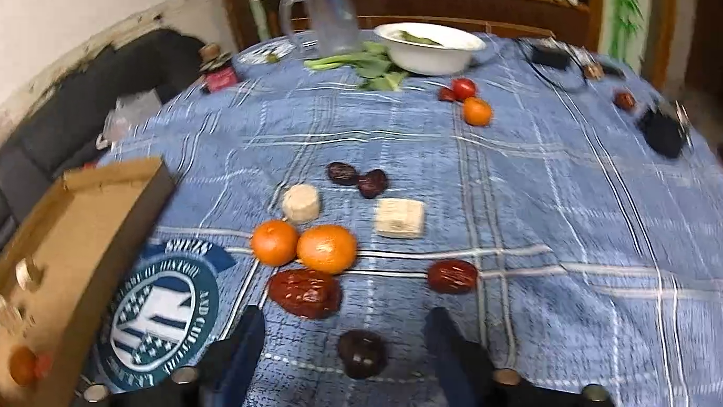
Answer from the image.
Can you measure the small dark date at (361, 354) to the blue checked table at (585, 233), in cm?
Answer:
A straight line from the small dark date at (361, 354) to the blue checked table at (585, 233) would be 18.4 centimeters long.
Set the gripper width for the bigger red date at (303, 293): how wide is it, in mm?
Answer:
The width across the bigger red date at (303, 293) works out to 28 millimeters.
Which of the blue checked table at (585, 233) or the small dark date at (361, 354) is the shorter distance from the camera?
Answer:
Looking at the blue checked table at (585, 233) and the small dark date at (361, 354), the camera sits closer to the small dark date.
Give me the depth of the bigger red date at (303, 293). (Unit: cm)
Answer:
Looking through the camera, the bigger red date at (303, 293) is about 17.7 centimeters away.
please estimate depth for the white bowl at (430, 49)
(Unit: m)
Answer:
The white bowl at (430, 49) lies at roughly 0.353 meters from the camera.
